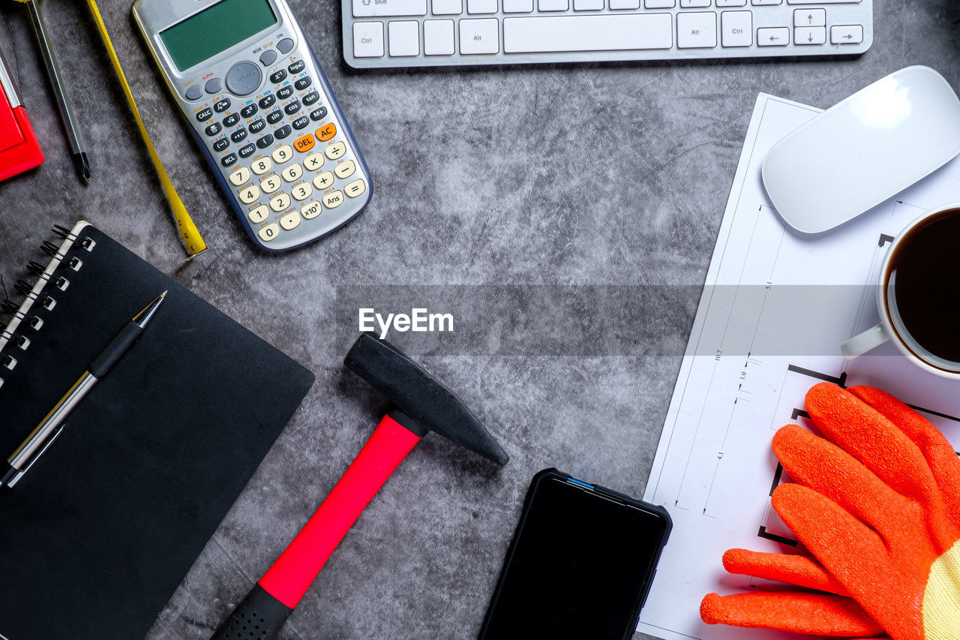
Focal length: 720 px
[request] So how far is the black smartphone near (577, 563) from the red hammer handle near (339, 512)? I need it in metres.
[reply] ~0.131 metres
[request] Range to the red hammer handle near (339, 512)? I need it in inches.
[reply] ~15.1 inches
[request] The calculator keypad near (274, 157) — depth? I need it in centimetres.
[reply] ~38.4 centimetres
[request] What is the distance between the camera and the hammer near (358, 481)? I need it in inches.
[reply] ~15.1 inches
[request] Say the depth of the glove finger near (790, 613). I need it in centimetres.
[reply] ~38.0 centimetres
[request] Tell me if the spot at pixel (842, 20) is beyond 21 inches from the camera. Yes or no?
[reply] no
